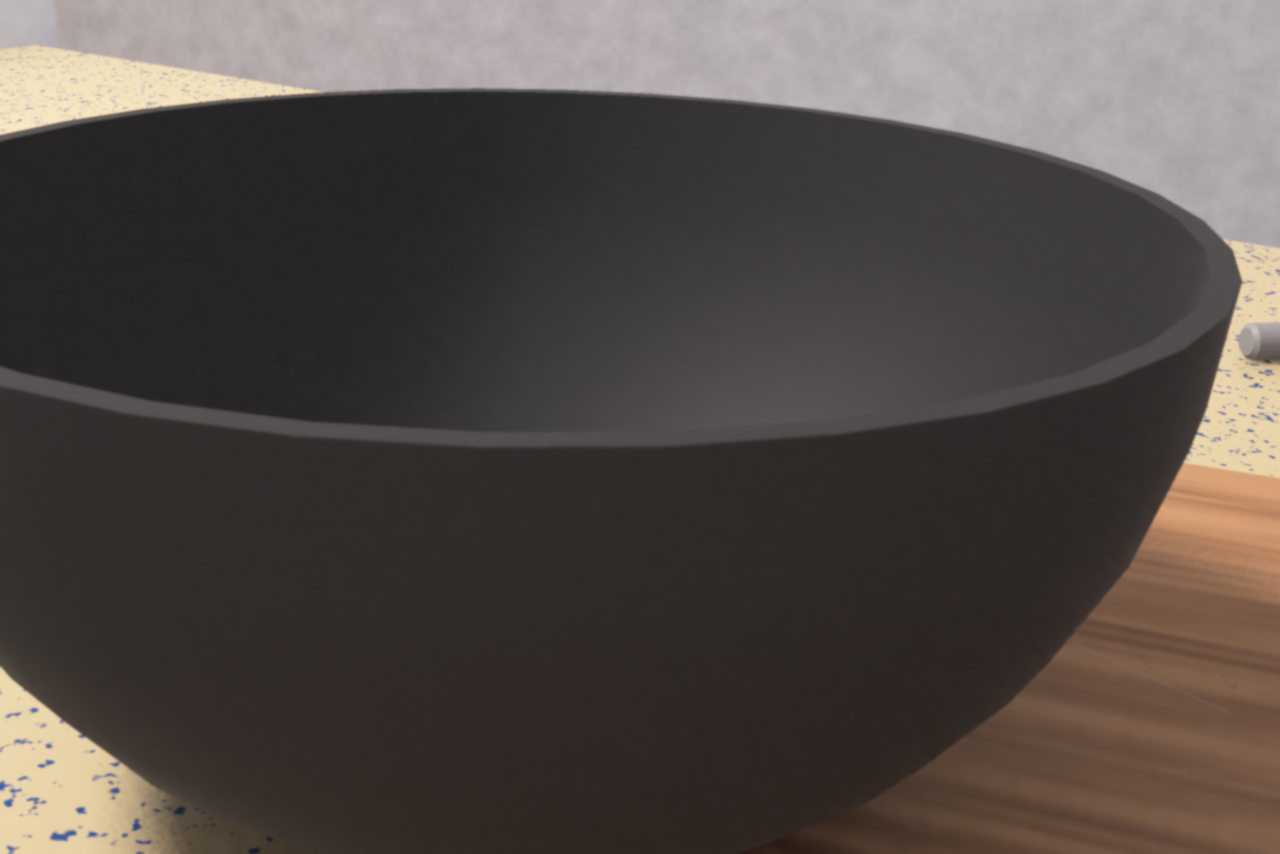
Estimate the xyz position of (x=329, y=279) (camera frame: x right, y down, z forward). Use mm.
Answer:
(-49, -23, 257)

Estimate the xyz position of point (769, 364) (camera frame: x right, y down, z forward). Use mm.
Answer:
(20, -10, 257)

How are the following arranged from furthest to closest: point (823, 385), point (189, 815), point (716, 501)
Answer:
point (823, 385) → point (189, 815) → point (716, 501)

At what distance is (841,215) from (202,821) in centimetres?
12.9

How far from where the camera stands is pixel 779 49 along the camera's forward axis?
3.654 meters

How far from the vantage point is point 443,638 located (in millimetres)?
127

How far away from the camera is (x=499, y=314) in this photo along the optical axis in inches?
10.44

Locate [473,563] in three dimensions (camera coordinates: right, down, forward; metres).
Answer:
(-0.012, 0.010, 0.123)

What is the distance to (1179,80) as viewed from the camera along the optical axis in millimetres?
3463

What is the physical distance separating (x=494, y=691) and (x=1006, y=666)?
51mm

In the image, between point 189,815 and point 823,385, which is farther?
point 823,385

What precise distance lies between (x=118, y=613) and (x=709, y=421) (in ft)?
0.445

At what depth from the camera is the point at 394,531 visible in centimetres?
12.3

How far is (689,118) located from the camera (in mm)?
260

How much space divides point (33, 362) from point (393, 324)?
0.060m

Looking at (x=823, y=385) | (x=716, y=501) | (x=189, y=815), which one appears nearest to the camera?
(x=716, y=501)

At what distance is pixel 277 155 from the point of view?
0.822 feet

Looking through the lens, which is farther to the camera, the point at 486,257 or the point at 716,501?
the point at 486,257

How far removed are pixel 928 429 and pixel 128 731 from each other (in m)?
0.077

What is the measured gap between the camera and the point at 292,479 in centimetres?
12.2

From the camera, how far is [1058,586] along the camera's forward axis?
0.149 metres

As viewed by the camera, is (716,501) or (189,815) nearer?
(716,501)

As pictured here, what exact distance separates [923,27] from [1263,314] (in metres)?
3.297
